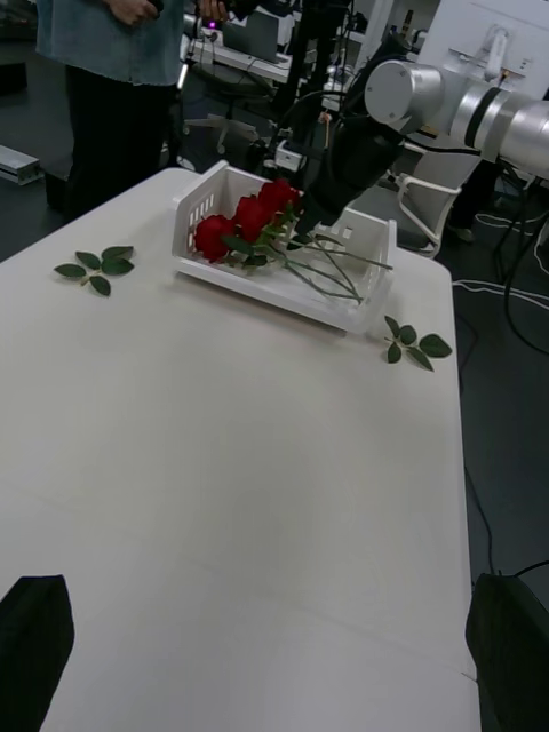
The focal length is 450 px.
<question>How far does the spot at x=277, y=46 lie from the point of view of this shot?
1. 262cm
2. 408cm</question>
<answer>1</answer>
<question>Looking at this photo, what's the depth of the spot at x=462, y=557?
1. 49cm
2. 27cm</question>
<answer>1</answer>
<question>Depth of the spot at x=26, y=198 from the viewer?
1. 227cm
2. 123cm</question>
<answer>1</answer>
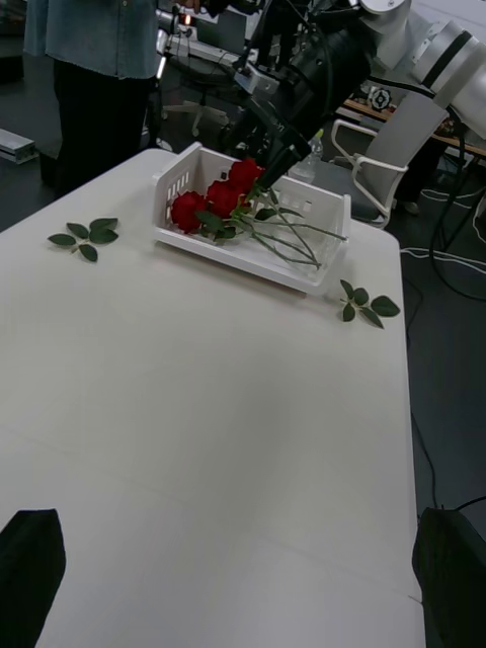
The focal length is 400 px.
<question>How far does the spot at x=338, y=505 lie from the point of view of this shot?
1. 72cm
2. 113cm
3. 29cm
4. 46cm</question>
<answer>4</answer>
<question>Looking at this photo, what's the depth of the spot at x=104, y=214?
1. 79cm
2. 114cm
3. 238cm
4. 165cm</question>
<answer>1</answer>
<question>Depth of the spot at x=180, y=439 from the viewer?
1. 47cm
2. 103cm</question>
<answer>1</answer>
